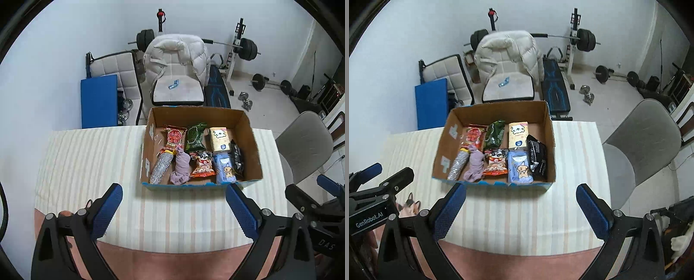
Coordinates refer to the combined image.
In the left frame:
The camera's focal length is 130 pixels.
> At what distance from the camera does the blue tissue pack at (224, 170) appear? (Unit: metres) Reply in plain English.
From the viewpoint of this photo, the blue tissue pack at (224, 170) is 0.387 metres away.
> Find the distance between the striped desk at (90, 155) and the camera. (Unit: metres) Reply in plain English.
The striped desk at (90, 155) appears at a camera distance of 0.462 metres.
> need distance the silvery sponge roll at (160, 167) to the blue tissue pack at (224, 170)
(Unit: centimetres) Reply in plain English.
Measured point to point, the silvery sponge roll at (160, 167) and the blue tissue pack at (224, 170) are 19.7 centimetres apart.
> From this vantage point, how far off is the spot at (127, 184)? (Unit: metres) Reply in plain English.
The camera is separated from the spot at (127, 184) by 0.414 metres.
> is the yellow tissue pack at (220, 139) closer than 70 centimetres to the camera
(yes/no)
yes
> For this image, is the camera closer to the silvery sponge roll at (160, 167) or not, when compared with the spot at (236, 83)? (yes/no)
yes
